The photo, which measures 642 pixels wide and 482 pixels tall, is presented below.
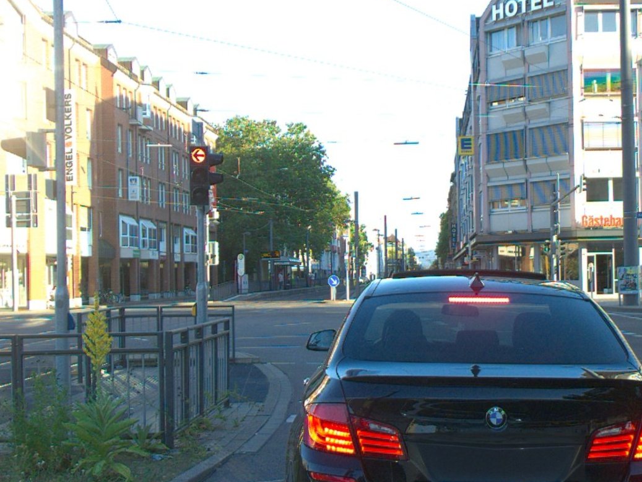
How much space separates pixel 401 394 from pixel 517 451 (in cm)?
51

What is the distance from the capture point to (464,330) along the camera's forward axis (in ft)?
13.1

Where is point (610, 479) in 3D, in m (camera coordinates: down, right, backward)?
(0.89, 1.13, -3.84)

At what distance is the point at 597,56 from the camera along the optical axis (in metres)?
56.5

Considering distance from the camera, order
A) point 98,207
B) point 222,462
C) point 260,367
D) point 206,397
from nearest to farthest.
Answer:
point 222,462 < point 206,397 < point 260,367 < point 98,207

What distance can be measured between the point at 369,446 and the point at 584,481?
2.80 ft

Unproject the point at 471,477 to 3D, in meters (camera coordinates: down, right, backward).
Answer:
(0.88, 0.59, -3.86)

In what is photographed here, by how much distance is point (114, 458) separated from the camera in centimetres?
733

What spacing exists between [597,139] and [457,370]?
181 feet

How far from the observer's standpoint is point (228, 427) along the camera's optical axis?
9373 mm

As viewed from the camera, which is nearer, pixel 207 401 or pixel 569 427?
pixel 569 427

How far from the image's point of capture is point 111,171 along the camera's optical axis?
77.0 meters

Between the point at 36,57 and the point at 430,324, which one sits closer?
the point at 430,324

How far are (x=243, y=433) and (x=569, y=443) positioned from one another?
5.65m

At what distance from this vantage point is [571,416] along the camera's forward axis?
3.90 m

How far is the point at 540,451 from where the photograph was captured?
386cm

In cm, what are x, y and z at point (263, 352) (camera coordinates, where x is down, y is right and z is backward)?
(203, -109, -1922)

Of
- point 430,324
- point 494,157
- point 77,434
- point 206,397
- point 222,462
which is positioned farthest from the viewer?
point 494,157

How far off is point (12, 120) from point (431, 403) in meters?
61.0

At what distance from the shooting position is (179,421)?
8.50 meters

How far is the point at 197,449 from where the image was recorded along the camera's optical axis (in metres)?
8.18

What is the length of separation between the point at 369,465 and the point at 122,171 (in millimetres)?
76851

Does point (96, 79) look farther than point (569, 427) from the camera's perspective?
Yes
